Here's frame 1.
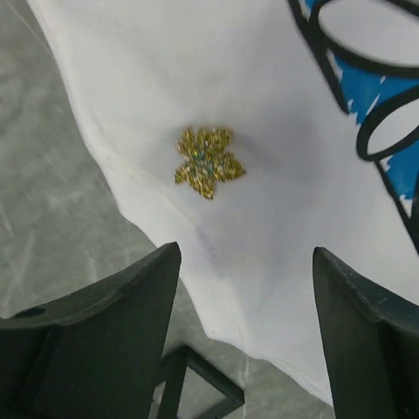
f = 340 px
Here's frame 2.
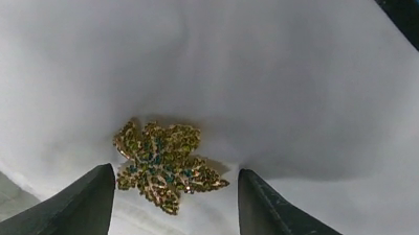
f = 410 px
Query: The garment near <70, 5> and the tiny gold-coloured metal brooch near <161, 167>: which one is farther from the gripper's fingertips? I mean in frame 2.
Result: the garment
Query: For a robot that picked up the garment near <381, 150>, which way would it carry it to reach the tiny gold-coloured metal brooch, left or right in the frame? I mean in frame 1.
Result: left
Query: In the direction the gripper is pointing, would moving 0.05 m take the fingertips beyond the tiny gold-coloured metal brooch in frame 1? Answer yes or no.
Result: no
